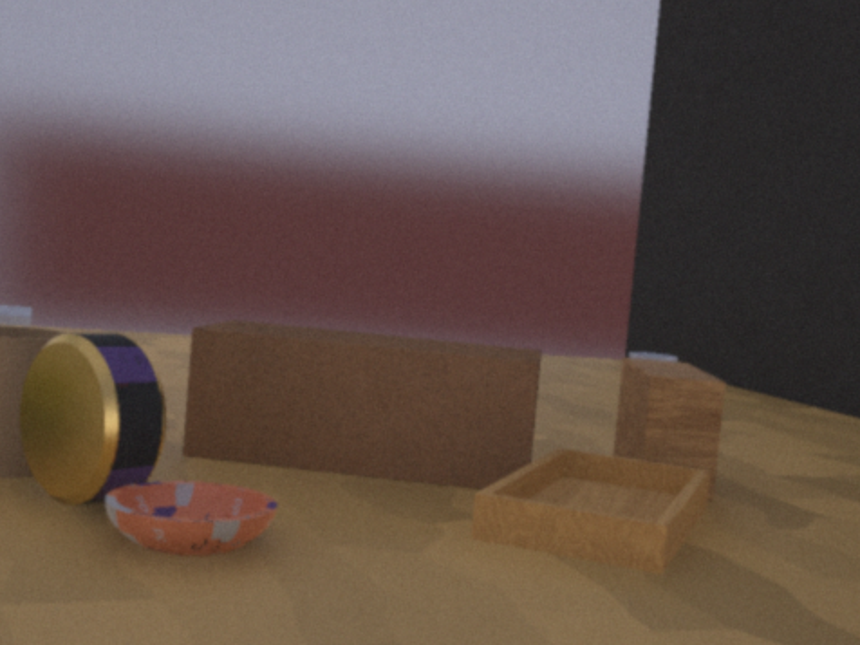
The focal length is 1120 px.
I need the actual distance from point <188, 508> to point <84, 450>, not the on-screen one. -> 5.8 centimetres
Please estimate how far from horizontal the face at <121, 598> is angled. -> 0°
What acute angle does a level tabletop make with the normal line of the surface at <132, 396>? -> 24°
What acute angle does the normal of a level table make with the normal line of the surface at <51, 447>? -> 90°
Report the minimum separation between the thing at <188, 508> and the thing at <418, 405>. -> 14.0 centimetres
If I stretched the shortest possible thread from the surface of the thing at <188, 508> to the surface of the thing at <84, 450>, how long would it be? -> 1.1 centimetres
